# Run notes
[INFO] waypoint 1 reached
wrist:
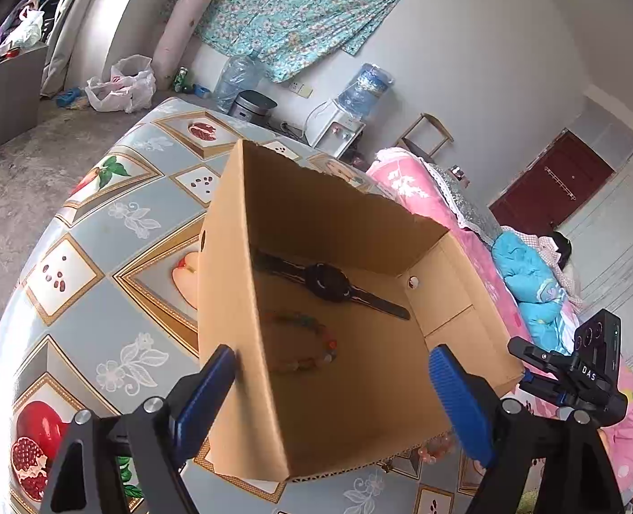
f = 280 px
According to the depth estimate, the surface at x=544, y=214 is two hundred fifteen centimetres from the camera.
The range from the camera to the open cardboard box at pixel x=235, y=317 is thirteen centimetres.
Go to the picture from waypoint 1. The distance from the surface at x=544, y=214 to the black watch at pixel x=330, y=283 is three hundred three centimetres.
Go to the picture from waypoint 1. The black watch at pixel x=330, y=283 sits thirty centimetres from the camera.
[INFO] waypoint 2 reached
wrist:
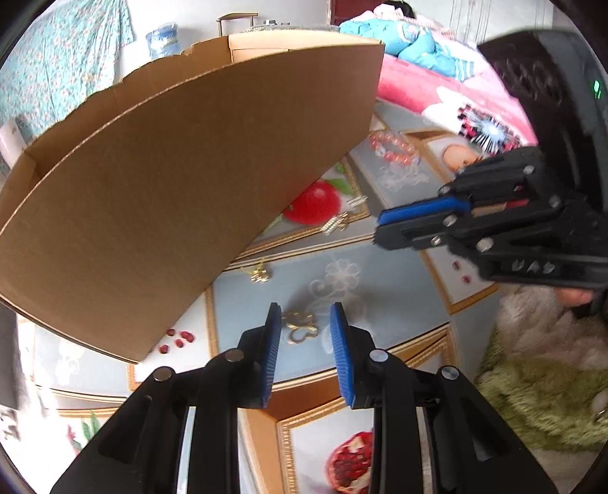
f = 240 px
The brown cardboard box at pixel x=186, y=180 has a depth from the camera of eight centimetres.
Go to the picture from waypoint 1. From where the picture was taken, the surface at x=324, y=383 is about twenty-three centimetres away.
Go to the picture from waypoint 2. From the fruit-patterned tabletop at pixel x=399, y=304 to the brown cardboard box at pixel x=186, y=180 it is thirteen centimetres.
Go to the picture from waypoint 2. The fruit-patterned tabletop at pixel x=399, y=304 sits thirteen centimetres from the camera.
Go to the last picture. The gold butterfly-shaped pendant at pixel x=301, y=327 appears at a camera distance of thirteen centimetres.
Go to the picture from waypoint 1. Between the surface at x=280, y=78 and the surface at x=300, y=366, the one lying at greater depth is the surface at x=280, y=78.
